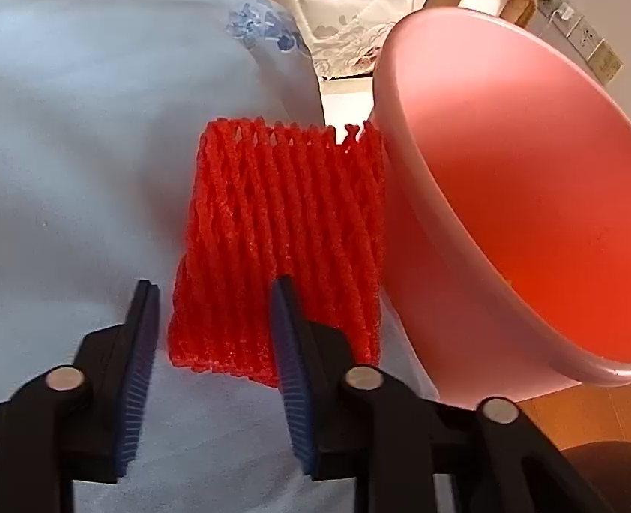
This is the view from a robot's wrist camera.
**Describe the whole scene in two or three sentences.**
A black two-fingered gripper reaches over a light blue cloth, with a red foam mesh sleeve lying between and under its fingers. A large pink plastic container stands to the right, open at the top. In the background are a patterned whitish cloth, a wall with electrical sockets and a patch of brownish-orange floor.

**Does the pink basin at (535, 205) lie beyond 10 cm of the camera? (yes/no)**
Yes.

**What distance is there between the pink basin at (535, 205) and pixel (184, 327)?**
29.4 cm.

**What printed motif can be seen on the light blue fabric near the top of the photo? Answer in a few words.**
Blue flowers

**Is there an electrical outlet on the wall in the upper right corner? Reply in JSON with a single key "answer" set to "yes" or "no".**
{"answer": "yes"}

